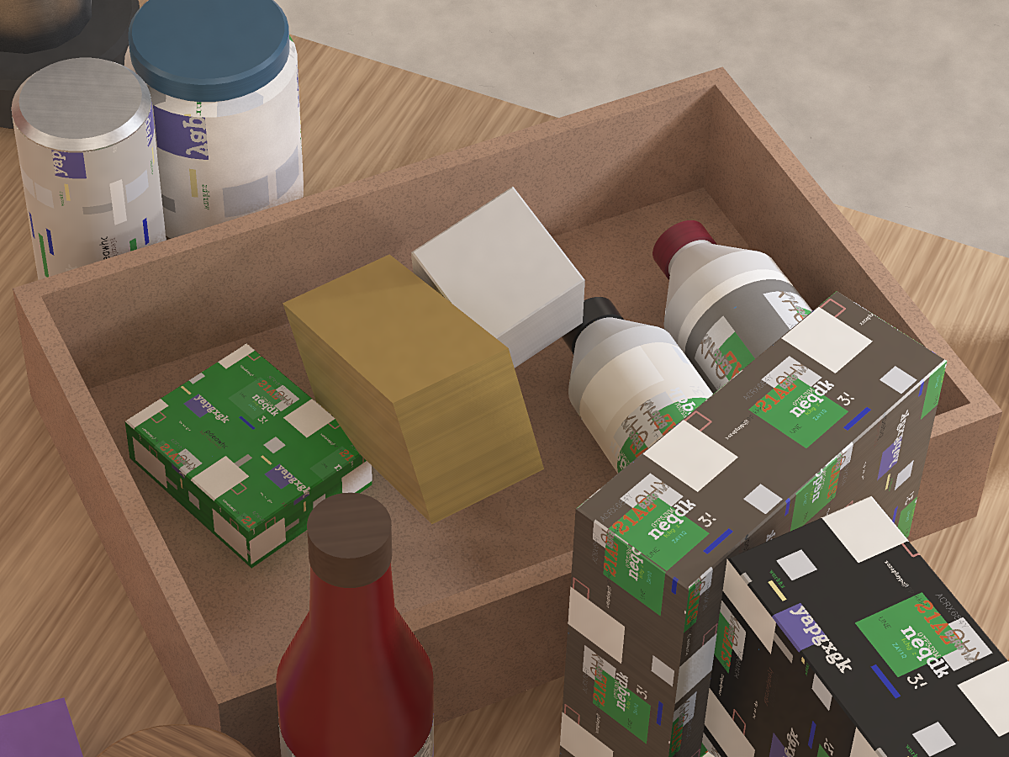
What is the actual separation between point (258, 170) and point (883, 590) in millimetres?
479

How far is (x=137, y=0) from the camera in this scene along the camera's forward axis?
1.42 m

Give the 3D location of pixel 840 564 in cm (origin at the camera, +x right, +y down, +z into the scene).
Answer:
(12.3, 6.8, 94.2)

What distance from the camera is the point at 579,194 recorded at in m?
1.33

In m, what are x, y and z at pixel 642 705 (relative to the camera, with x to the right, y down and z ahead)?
(0.054, 0.128, 1.011)

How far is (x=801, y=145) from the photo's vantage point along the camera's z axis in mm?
2337

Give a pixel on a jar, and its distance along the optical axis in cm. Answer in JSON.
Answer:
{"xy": [219, 107], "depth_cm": 125.8}

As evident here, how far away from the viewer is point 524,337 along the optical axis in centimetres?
120.4

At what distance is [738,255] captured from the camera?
1.24 meters

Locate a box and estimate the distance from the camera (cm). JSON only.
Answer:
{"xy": [245, 453], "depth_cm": 119.9}

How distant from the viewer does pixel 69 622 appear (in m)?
1.17

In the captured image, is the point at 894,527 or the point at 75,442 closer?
the point at 894,527

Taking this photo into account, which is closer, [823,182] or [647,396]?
[647,396]

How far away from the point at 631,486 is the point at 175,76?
0.39 m

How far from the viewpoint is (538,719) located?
3.739ft

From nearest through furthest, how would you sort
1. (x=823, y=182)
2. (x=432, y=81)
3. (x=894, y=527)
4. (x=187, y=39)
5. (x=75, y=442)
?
(x=894, y=527) < (x=75, y=442) < (x=187, y=39) < (x=432, y=81) < (x=823, y=182)

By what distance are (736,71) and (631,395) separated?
4.121ft

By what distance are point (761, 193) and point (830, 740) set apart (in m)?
0.45

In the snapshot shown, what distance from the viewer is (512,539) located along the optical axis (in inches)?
47.40
